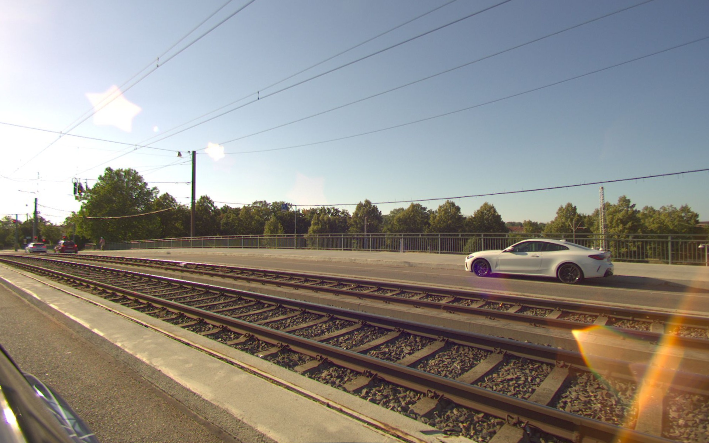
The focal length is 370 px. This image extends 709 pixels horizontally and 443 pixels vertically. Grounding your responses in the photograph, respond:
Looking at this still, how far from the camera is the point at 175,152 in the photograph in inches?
1063

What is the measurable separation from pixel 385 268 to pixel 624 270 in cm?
879

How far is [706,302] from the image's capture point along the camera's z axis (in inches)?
322

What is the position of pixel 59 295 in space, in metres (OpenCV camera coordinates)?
(-5.81, 1.46, 7.39)

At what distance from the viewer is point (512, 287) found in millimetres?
10429

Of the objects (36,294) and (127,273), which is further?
(127,273)

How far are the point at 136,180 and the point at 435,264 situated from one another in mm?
67185

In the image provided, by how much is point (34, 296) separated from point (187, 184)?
3873 cm

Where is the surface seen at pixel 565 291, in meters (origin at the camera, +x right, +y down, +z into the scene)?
(5.76, 1.85, 9.80)

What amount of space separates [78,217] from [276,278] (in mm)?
68723

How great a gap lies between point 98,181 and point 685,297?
79.4m

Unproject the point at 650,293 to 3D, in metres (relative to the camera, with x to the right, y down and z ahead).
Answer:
(7.89, 1.86, 9.65)

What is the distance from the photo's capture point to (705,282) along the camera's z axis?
36.3 ft

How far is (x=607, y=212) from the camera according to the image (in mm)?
69684

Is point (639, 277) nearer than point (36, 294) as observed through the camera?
No

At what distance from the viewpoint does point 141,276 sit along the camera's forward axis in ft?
36.9

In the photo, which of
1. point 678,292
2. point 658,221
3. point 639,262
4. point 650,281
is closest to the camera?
point 678,292

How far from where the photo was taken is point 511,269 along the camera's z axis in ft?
42.0

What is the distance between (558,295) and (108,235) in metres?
68.0

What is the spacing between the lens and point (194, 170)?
43842 millimetres

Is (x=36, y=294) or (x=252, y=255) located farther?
(x=252, y=255)

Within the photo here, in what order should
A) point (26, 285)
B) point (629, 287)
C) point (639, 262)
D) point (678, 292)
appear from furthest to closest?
1. point (639, 262)
2. point (629, 287)
3. point (678, 292)
4. point (26, 285)

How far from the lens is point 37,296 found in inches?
291
